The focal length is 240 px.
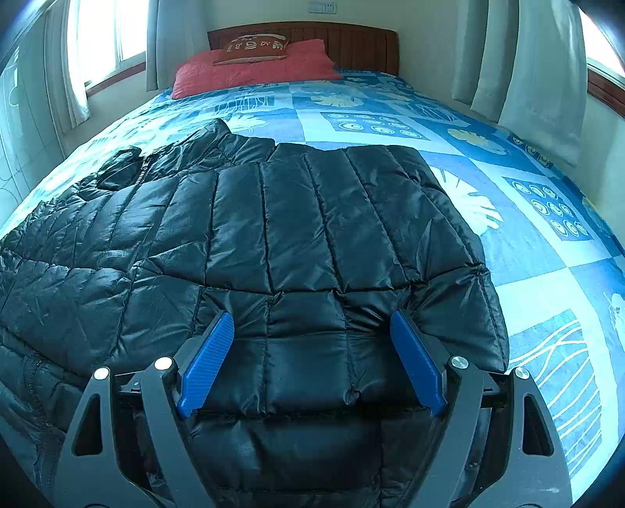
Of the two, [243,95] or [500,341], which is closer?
[500,341]

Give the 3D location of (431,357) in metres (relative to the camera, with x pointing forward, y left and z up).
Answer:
(0.066, -0.038, -0.035)

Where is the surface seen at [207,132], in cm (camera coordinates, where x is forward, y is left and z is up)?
(24.1, 12.7, 14.2)

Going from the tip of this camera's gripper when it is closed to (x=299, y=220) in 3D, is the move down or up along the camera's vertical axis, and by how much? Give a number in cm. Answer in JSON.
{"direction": "up", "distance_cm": 5.4}

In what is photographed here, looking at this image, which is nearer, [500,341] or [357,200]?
[500,341]

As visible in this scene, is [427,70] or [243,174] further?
[427,70]

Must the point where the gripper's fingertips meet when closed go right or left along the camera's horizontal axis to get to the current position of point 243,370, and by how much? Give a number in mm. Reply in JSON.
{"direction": "left", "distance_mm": 29}

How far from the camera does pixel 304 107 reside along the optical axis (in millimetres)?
445

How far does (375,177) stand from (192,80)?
115.4cm

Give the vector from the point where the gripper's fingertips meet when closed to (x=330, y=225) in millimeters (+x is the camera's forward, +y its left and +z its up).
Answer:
(3, -8, 51)

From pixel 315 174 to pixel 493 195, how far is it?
0.230 meters

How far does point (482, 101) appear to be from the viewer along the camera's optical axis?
43.2cm

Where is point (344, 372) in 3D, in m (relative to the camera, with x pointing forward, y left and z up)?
(0.084, -0.012, -0.047)

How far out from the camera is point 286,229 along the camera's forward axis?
0.425ft

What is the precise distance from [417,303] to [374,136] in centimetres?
29.8

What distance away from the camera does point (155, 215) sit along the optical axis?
136mm

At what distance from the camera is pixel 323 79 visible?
2.825 ft

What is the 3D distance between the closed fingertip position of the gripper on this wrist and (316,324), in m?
0.032

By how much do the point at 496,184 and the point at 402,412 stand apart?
32.0 cm

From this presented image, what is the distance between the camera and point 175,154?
0.224 metres

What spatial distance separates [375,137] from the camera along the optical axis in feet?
1.050

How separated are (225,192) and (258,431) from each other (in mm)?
139

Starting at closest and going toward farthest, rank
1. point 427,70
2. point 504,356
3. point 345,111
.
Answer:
point 504,356 < point 345,111 < point 427,70

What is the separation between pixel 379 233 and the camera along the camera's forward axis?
5.01 inches

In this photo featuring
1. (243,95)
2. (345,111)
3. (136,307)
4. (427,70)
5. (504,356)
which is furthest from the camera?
(427,70)

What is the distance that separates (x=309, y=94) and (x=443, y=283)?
65.9 cm

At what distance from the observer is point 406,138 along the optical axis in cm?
33.0
